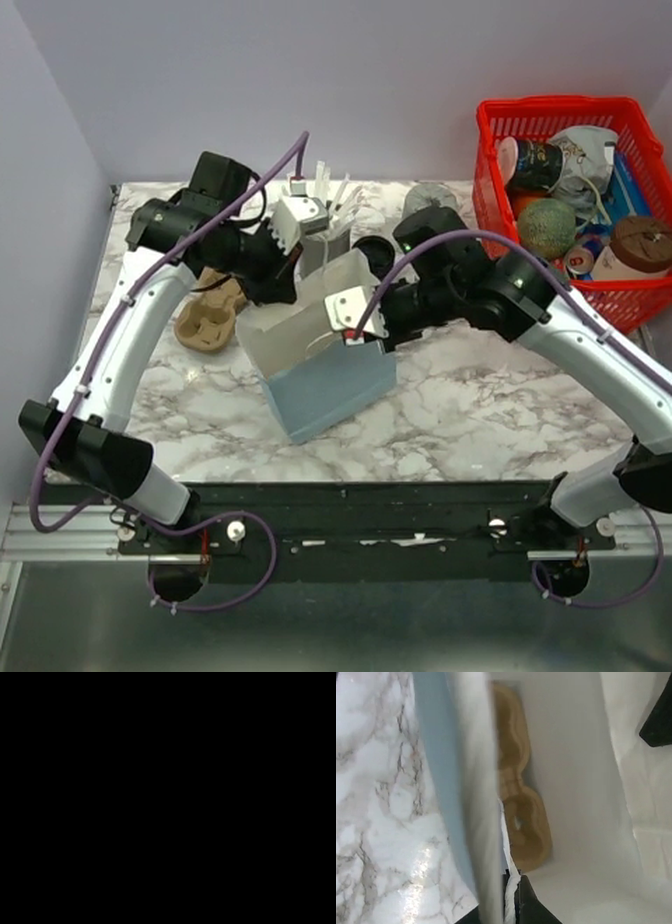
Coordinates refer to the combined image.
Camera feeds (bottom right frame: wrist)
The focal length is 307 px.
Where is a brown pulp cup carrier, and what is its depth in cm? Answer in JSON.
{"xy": [521, 813], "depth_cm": 32.1}
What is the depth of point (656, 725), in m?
0.16
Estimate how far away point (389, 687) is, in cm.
33.5
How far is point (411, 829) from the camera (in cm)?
36.8
